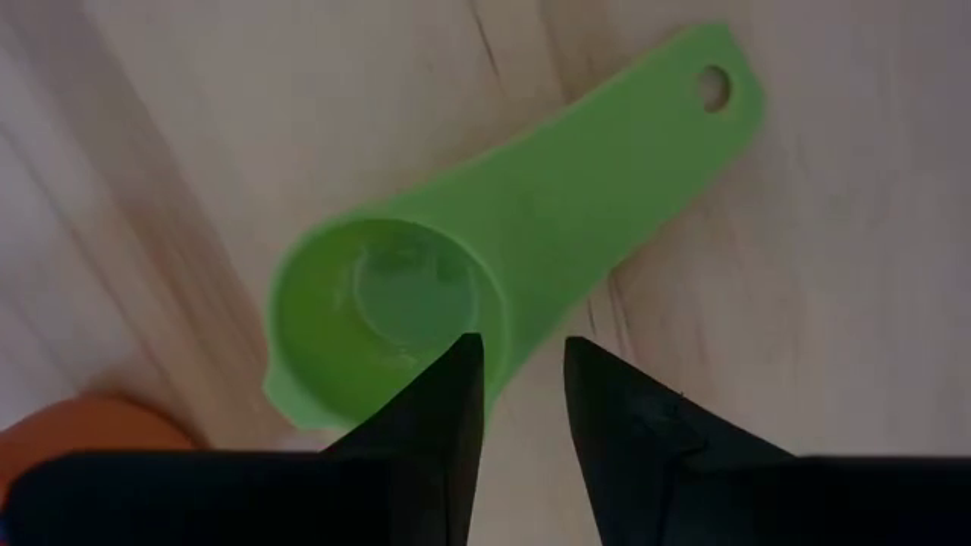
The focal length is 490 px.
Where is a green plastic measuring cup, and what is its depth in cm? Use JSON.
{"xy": [480, 252], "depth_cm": 10.5}
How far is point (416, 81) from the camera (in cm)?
12.4
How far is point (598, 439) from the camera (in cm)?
8.5
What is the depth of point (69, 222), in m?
0.155
